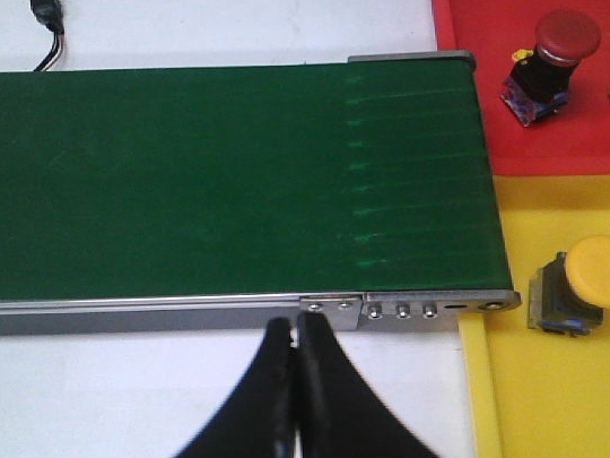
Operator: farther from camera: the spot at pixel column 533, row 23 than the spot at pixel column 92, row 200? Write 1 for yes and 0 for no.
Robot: 1
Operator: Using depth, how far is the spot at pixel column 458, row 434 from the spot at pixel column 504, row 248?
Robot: 11.1 centimetres
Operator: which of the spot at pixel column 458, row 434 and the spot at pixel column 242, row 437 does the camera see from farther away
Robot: the spot at pixel column 458, row 434
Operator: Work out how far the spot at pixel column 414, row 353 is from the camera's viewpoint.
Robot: 34.5 centimetres
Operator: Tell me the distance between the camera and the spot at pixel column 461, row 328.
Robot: 32.0 centimetres
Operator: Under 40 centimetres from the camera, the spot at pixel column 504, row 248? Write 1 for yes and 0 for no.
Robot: 1
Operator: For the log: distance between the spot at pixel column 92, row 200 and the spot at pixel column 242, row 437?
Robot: 26.7 centimetres
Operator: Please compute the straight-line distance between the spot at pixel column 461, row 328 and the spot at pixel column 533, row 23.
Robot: 26.8 centimetres
